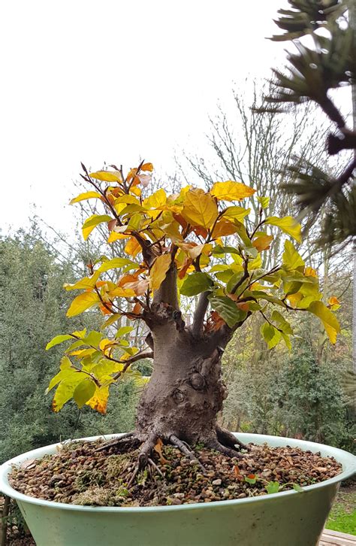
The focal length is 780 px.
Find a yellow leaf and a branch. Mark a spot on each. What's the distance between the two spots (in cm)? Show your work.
Yellow leaf: at (231, 191), depth ≈ 85.4 cm
Branch: at (168, 289), depth ≈ 91.0 cm
Gap across the image ≈ 13.0 cm
Depth gap = 91.0 - 85.4 = 5.6 cm
Total distance = sqrt(gap across the image^2 + depth gap^2) = sqrt(13.0^2 + 5.6^2) = 14.2 cm
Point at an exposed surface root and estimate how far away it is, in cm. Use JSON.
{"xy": [121, 442], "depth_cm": 90.1}
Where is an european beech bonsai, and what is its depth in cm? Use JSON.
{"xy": [157, 289], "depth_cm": 86.8}
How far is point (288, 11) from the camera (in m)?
0.791
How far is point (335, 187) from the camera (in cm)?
72.8
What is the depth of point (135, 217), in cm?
84.1
